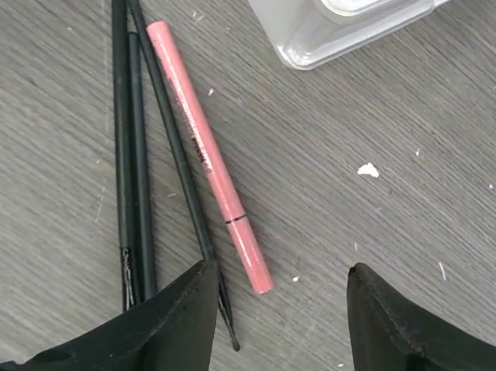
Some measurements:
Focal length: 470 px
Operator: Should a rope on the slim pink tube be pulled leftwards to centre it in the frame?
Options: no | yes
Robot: no
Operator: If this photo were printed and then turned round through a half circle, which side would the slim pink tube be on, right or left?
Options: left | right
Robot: right
